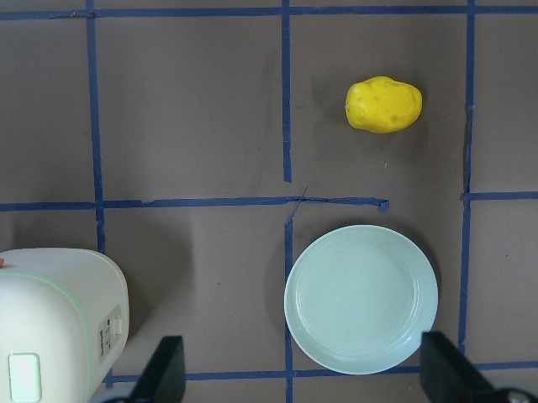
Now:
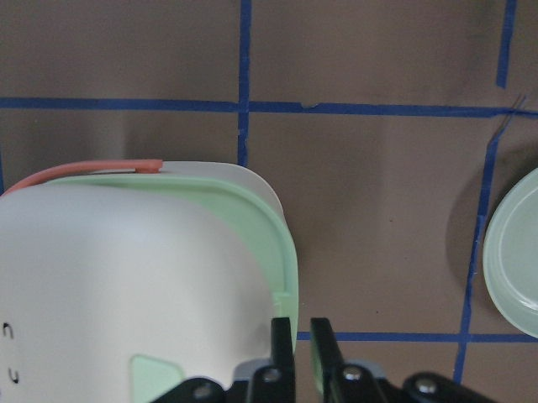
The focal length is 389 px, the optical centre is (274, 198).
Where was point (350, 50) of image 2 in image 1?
[174, 162]
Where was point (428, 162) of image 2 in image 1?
[241, 238]
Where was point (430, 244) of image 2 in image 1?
[252, 300]
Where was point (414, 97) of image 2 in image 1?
[225, 192]
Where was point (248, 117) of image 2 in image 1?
[103, 212]
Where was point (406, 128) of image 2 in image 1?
[222, 214]
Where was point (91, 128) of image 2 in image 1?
out of view
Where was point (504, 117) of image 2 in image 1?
[294, 203]
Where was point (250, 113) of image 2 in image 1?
[104, 209]
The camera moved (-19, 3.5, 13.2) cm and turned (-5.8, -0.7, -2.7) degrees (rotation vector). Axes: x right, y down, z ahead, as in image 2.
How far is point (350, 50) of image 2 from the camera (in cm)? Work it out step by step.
Same point in image 1: (174, 162)
Lens distortion: small
Corrected for the turn = (174, 162) rotated by (5.8, 0.7, 2.7) degrees = (180, 117)
Parallax in x = 180 − 350 = -170 px
Pixels from centre = 180 − 274 = -94 px
Depth = (focal length × move right − pixels from centre × move ahead) / parallax = (389 × (-19) − (-94) × 13.2) / (-170) = (-7391 − (-1240.8)) / (-170) = -6150.2 / (-170) = 36.2 cm
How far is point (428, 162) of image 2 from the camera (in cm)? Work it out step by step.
Same point in image 1: (241, 238)
Lens distortion: small
Corrected for the turn = (241, 238) rotated by (5.8, 0.7, 2.7) degrees = (245, 197)
Parallax in x = 245 − 428 = -183 px
Pixels from centre = 245 − 274 = -29 px
Depth = (focal length × move right − pixels from centre × move ahead) / parallax = (389 × (-19) − (-29) × 13.2) / (-183) = (-7391 − (-382.8)) / (-183) = -7008.2 / (-183) = 38.3 cm
